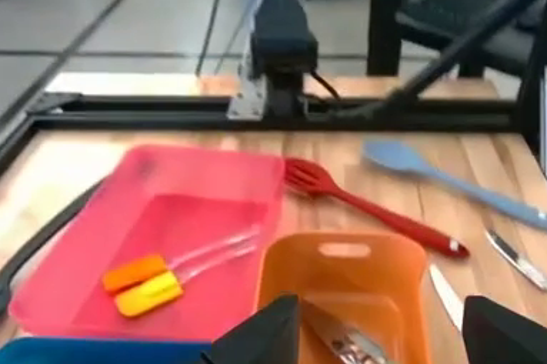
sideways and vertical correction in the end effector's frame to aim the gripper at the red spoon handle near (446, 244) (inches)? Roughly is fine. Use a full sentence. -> The alignment correction needed for the red spoon handle near (446, 244) in the gripper frame is 4 in right and 5 in down.
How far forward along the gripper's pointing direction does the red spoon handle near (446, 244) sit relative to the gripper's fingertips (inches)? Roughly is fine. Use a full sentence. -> The along-axis distance from the fingertips to the red spoon handle works out to 15 in.
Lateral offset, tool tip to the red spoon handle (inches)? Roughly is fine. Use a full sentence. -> To be in line with the red spoon handle, the fingertips should slide 4 in right.
